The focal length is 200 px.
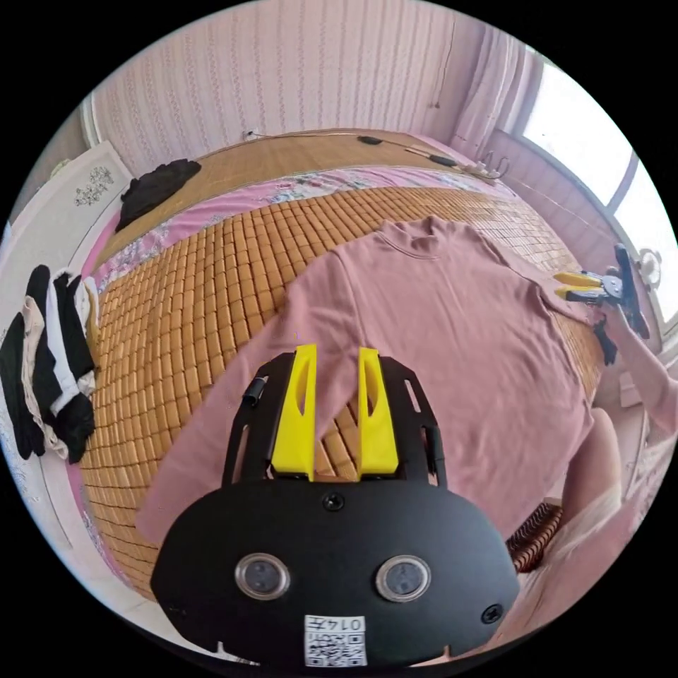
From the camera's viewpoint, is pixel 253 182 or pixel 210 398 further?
pixel 253 182

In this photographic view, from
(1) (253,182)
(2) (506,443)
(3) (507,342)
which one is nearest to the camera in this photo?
(2) (506,443)

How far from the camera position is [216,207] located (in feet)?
1.499

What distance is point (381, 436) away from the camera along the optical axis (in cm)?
7.1

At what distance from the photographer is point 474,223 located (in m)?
0.487

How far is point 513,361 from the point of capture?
0.302m

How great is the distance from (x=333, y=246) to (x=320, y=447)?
36.4 cm

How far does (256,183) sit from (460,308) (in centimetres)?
74.5

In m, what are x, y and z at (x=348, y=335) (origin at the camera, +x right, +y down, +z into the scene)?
(0.010, -0.017, 0.288)

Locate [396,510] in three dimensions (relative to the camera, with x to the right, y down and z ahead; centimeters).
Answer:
(1.5, 4.6, 4.3)

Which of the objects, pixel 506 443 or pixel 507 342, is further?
pixel 507 342

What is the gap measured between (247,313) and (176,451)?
0.252m

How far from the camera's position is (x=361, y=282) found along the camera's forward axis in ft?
1.071

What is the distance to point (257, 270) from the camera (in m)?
0.345

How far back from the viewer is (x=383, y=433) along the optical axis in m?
0.072

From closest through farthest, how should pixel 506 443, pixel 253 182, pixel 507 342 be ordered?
pixel 506 443 < pixel 507 342 < pixel 253 182

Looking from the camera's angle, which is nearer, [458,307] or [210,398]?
[210,398]

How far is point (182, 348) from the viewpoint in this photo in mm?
280

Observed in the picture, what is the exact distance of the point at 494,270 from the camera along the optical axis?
0.409 meters

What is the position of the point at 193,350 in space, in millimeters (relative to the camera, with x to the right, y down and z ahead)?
(-248, 6, 279)

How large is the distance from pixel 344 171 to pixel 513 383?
82.6 cm

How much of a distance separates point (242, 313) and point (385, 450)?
1.037ft

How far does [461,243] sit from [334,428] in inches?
20.88
